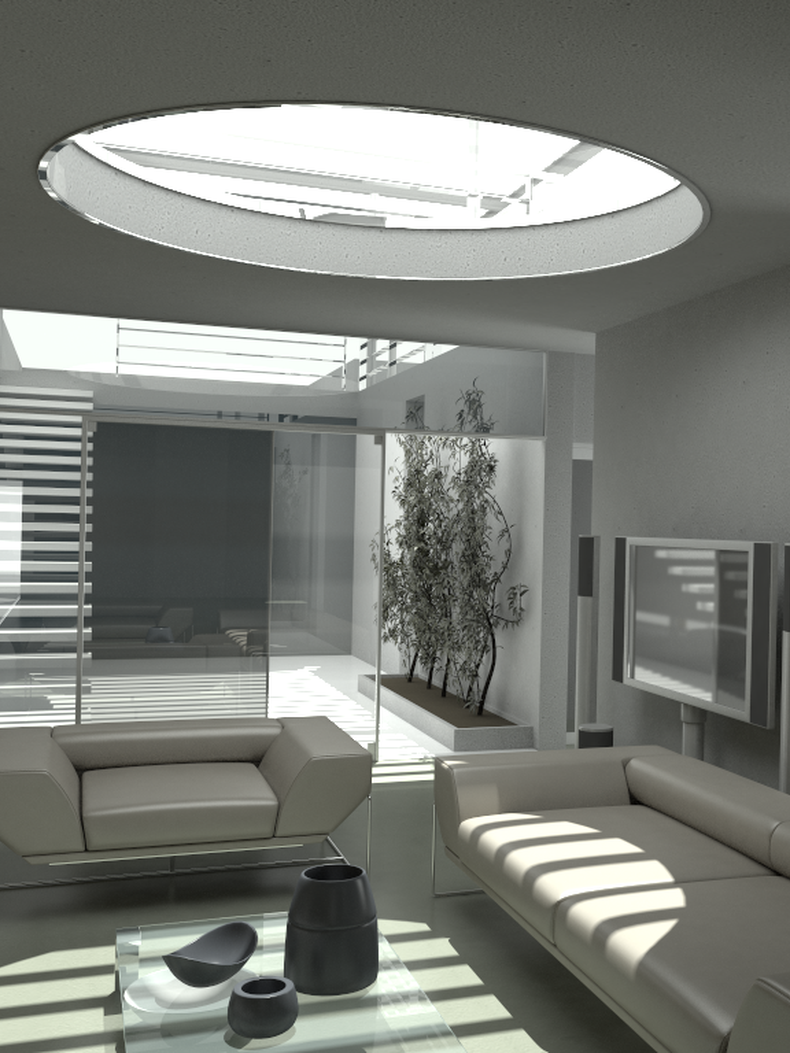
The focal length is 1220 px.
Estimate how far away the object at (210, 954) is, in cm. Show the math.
Edges: (176, 977), (257, 933)
True size ≈ 26.1 cm
Size in the image = √((257 - 176)² + (977 - 933)²) = 92 px
Distance = focal length × true size / size in the image = 1220 × 26.1 / 92 = 346.1 cm
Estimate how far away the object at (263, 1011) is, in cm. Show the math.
Edges: (228, 1007), (298, 1007)
True size ≈ 18.2 cm
Size in the image = 298 - 228 = 70 px
Distance = focal length × true size / size in the image = 1220 × 18.2 / 70 = 317.2 cm
